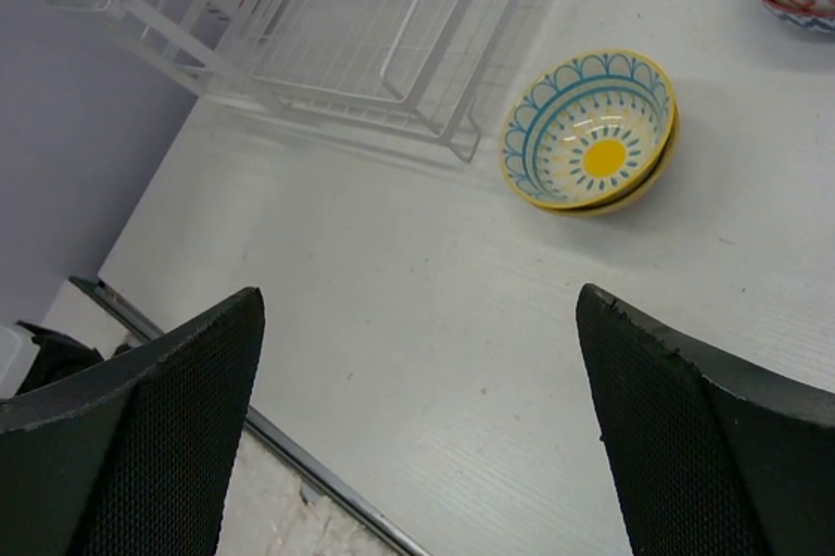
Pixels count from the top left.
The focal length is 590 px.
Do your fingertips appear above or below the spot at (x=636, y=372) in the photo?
In the photo, the fingertips are above the spot at (x=636, y=372).
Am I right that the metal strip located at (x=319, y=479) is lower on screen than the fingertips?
Yes.
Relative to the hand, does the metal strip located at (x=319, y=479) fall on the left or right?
I'd say left.
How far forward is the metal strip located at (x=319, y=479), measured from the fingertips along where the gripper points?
It's 5.3 centimetres.
